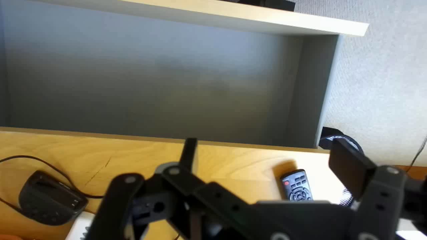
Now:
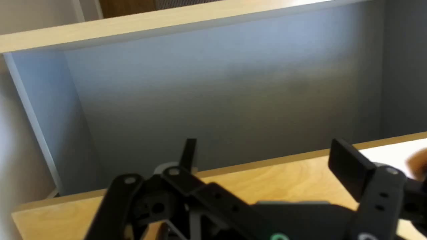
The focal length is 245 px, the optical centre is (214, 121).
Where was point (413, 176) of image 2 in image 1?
[276, 182]
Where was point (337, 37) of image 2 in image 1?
[259, 59]
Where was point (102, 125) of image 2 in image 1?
[24, 77]
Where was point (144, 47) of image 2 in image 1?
[84, 17]
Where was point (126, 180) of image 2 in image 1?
on the gripper
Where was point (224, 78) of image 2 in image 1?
[154, 66]
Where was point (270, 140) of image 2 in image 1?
[185, 134]
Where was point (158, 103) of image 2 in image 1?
[86, 72]
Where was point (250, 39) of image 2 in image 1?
[184, 38]
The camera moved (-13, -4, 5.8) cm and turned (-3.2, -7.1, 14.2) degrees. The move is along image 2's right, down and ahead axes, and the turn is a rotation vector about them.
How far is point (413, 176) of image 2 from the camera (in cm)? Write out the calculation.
Match in image 1: (276, 182)
Lens distortion: small
With the camera's turn undone = (276, 182) rotated by (3.2, 7.1, -14.2) degrees = (320, 149)
Shift in x = 320 − 413 = -93 px
Pixels from centre = 320 − 214 = 106 px
Depth = (focal length × move right − pixels from centre × move ahead) / shift = (245 × (-13) − 106 × 5.8) / (-93) = (-3185 − 614.8) / (-93) = -3799.8 / (-93) = 40.9 cm
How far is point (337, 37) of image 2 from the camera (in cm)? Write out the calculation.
Match in image 1: (259, 59)
Lens distortion: small
With the camera's turn undone = (259, 59) rotated by (3.2, 7.1, -14.2) degrees = (273, 29)
Shift in x = 273 − 337 = -64 px
Pixels from centre = 273 − 214 = 59 px
Depth = (focal length × move right − pixels from centre × move ahead) / shift = (245 × (-13) − 59 × 5.8) / (-64) = (-3185 − 342.2) / (-64) = -3527.2 / (-64) = 55.1 cm
